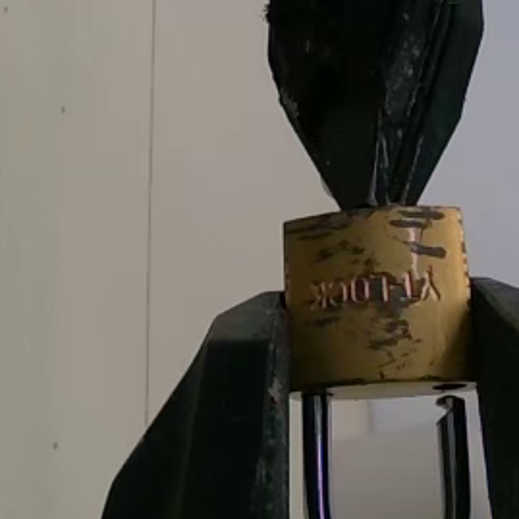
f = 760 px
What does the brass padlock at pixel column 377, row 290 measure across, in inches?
0.9 inches

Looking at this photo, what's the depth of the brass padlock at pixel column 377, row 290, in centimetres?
9.3 centimetres

